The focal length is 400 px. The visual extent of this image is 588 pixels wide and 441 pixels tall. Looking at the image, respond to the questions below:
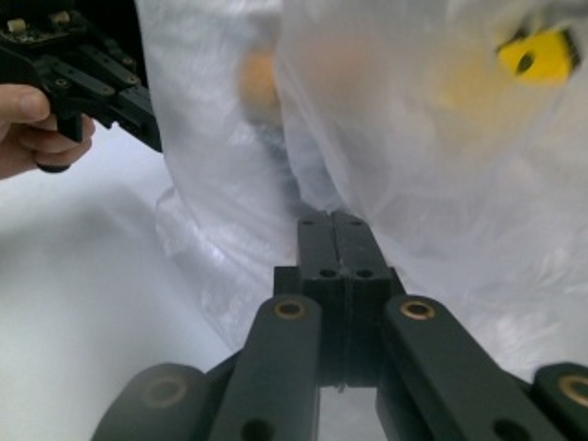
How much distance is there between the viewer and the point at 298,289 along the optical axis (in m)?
0.083

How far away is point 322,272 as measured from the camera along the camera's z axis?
0.267 ft

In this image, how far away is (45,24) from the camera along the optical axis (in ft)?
0.739

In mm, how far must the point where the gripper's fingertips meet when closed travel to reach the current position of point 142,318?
179

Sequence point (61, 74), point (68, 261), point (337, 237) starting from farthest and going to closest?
point (68, 261) → point (61, 74) → point (337, 237)

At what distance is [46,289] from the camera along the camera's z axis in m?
0.289

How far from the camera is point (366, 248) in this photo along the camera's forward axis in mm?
89

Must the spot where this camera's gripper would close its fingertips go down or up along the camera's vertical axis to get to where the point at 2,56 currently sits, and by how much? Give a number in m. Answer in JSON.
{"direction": "up", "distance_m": 0.093}

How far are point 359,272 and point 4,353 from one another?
272mm

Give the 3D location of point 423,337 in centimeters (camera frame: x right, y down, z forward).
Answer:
(2.0, 1.8, 6.2)

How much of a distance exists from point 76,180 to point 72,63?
7.76 inches

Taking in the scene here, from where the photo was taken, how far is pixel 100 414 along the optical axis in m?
0.207

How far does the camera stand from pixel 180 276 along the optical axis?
26.7cm

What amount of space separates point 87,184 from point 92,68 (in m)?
0.186

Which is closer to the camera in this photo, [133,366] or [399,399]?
[399,399]

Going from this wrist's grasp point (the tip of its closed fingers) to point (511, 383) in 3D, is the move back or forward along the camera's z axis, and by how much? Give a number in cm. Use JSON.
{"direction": "back", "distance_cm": 6.0}

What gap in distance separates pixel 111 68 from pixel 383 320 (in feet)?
0.750

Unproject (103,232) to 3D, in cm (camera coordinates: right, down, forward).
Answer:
(-15.5, 1.0, 32.5)

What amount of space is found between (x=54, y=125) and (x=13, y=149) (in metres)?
0.046

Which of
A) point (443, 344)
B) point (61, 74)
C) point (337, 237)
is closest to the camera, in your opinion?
point (443, 344)

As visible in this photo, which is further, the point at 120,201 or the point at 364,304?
the point at 120,201

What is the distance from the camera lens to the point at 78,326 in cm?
25.5

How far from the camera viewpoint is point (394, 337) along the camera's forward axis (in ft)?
0.211

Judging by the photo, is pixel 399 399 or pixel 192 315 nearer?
pixel 399 399

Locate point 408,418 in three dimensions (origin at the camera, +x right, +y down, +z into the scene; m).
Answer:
(0.018, 0.031, 0.062)

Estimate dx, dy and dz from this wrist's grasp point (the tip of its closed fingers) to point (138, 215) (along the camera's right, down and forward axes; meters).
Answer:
(-0.137, -0.010, 0.217)

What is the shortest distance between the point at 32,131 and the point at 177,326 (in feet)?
0.541
